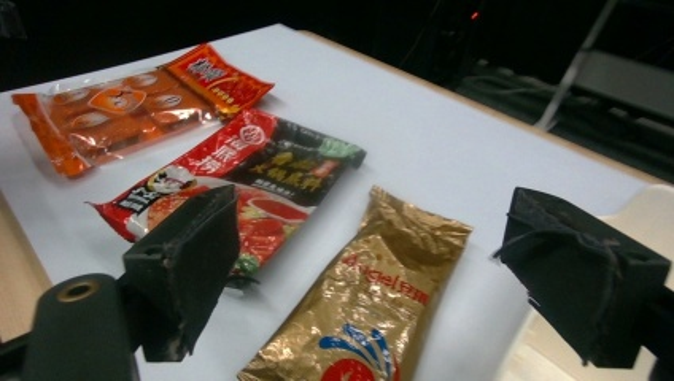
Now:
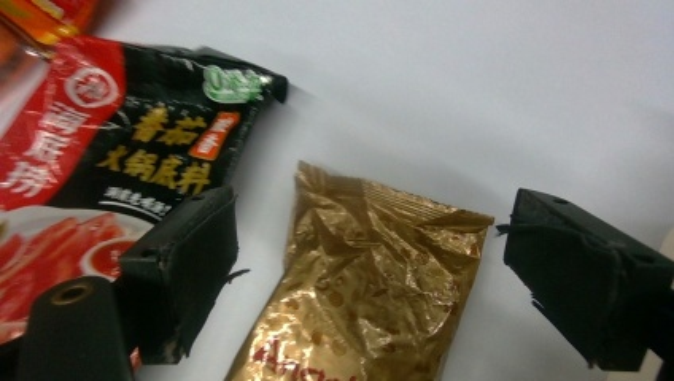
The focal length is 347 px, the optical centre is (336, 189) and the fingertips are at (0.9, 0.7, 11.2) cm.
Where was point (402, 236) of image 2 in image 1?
[423, 231]
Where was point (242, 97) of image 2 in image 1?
[342, 155]
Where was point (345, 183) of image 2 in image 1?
[395, 201]
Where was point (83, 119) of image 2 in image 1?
[245, 146]
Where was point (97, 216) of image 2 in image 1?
[251, 189]
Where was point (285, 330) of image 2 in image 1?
[361, 252]
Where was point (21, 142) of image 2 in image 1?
[211, 147]
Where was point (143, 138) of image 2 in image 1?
[278, 163]
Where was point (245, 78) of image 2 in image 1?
[346, 146]
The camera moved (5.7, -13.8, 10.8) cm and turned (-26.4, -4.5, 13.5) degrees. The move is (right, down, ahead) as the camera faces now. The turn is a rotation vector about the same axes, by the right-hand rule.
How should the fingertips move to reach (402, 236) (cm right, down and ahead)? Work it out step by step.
Match in image 1: (423, 231)
Lens distortion: small
Corrected for the turn = (423, 231) rotated by (26.4, 4.5, -13.5) degrees = (448, 39)
Disparity in y = 39 - 236 = -197 px
Pixels from centre = 39 - 189 = -150 px
Depth = (focal length × move down - pixels from centre × move ahead) / disparity = (347 × (-13.8) - (-150) × 10.8) / (-197) = (-4788.6 - (-1620)) / (-197) = -3168.6 / (-197) = 16.1 cm
Right of the camera = (x - centre x) × depth / focal length = (402 - 336) × 16.1 / 347 = 3.1 cm
Down from the camera = (y - centre y) × depth / focal length = (236 - 189) × 16.1 / 347 = 2.2 cm
From the fingertips = (right, down, depth) - fingertips = (3.1, 2.2, 16.1) - (0.9, 0.7, 11.2) = (2.2, 1.5, 4.9) cm
Between the fingers? no
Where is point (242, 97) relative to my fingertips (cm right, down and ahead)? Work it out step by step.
Match in image 1: (342, 155)
Lens distortion: small
Corrected for the turn = (342, 155) rotated by (26.4, 4.5, -13.5) degrees = (342, -31)
Disparity in y = -31 - 97 = -128 px
Pixels from centre = -31 - 189 = -220 px
Depth = (focal length × move down - pixels from centre × move ahead) / disparity = (347 × (-13.8) - (-220) × 10.8) / (-128) = (-4788.6 - (-2376)) / (-128) = -2412.6 / (-128) = 18.8 cm
Right of the camera = (x - centre x) × depth / focal length = (242 - 336) × 18.8 / 347 = -5.1 cm
Down from the camera = (y - centre y) × depth / focal length = (97 - 189) × 18.8 / 347 = -5.0 cm
From the fingertips = (right, down, depth) - fingertips = (-5.1, -5.0, 18.8) - (0.9, 0.7, 11.2) = (-6.0, -5.7, 7.6) cm
Between the fingers? no
